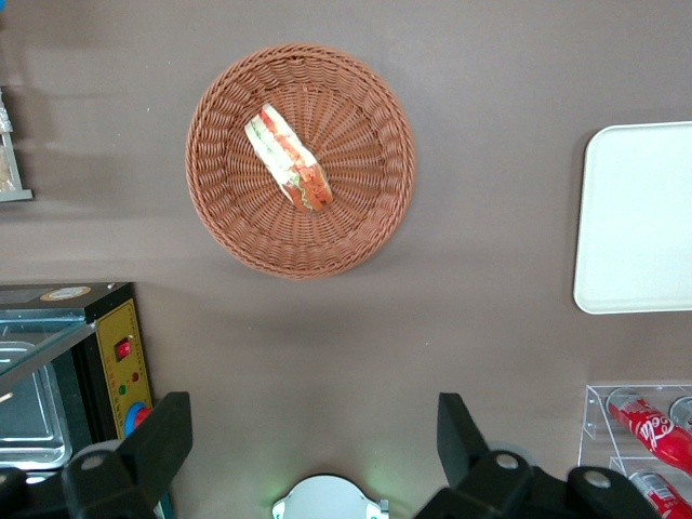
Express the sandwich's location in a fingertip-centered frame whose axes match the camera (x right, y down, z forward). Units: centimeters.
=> (-5.7, -17.3, 31.1)
